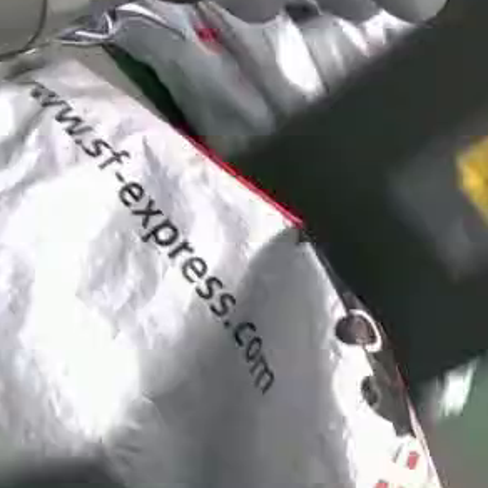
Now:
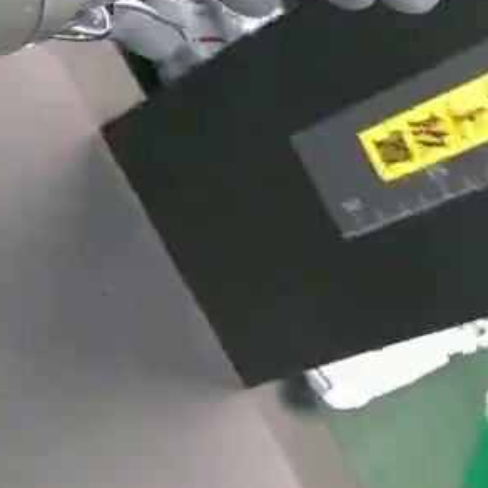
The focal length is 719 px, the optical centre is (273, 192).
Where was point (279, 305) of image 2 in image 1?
[392, 338]
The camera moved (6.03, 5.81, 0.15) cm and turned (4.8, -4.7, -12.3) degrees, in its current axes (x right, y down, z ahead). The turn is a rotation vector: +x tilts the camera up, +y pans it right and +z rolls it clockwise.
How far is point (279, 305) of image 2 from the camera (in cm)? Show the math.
Same point in image 1: (392, 338)
Lens distortion: small
Without the rotation = (392, 338) rotated by (-4.8, 4.7, 12.3) degrees = (415, 434)
Parallax in x = 415 - 279 = 136 px
Pixels from centre = 415 - 273 = 142 px
Depth = (focal length · move right - pixels from centre · move ahead) / parallax = (719 · 6.03 - 142 · 0.15) / 136 = (4335.57 - 21.3) / 136 = 4314.27 / 136 = 31.7 cm
